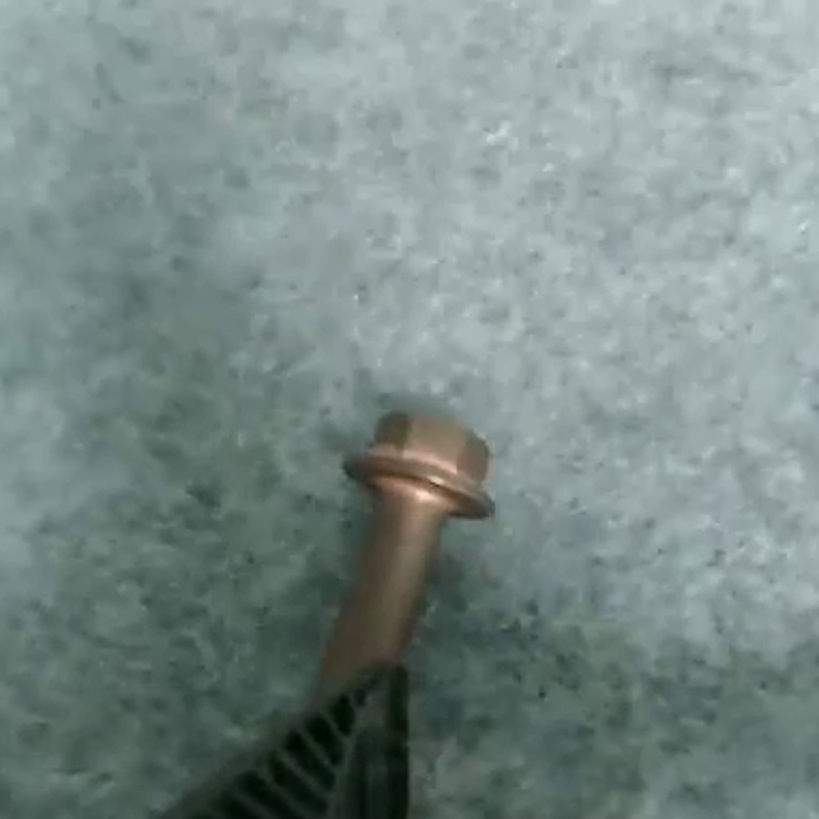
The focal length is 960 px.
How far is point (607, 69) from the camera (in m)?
0.155
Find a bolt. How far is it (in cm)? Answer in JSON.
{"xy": [397, 562], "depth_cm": 12.4}
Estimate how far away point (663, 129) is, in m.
0.151
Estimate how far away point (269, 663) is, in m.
0.129
